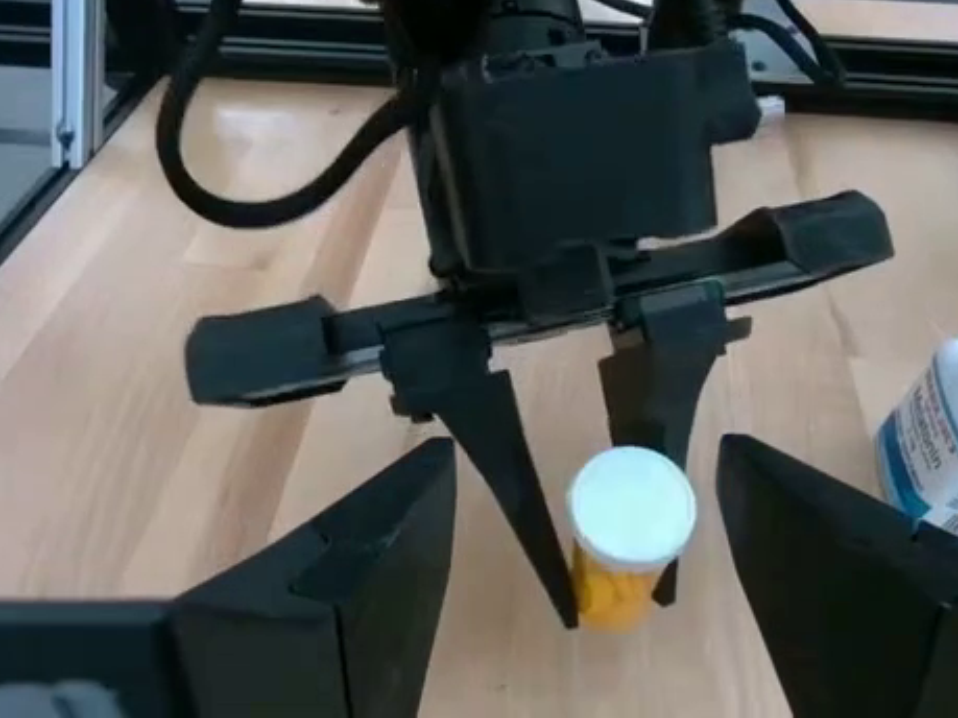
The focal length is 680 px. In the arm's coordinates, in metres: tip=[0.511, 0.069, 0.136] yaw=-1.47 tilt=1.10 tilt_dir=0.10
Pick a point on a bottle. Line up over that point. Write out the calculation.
Bottle: pixel (627, 535)
Where the gripper would land: (576, 556)
Gap right in the picture: about 0.010 m
Gap up in the picture: about 0.004 m
Picture right, in the arm's axes = (cos(yaw), sin(yaw)) = (cos(-1.47), sin(-1.47)) = (0.101, -0.995)
Picture up, in the arm's axes = (-sin(yaw), cos(yaw)) = (0.995, 0.101)
Move = gap right * picture right + gap up * picture up = 0.010 * (0.101, -0.995) + 0.004 * (0.995, 0.101) = (0.005, -0.010) m
Target = tip + move = (0.511, 0.069) + (0.005, -0.010) = (0.516, 0.059) m
Distance to move = sqrt(0.005^2 + (-0.010)^2) = 0.011 m
Already lined up (within 0.02 m)? 0.011 < 0.02, so yes
